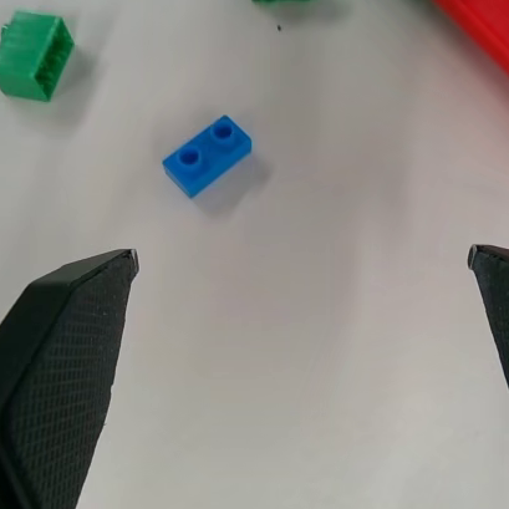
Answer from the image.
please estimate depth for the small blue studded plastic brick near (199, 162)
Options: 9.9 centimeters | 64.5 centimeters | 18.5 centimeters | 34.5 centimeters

18.5 centimeters

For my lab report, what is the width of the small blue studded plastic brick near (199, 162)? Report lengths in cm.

1.8 centimeters

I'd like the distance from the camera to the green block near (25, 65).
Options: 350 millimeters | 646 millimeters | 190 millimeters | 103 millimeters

190 millimeters

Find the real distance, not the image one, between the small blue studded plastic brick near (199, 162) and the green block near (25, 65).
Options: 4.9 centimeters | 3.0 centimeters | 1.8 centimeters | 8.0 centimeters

8.0 centimeters

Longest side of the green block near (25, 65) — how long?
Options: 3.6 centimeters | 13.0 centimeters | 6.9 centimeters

3.6 centimeters

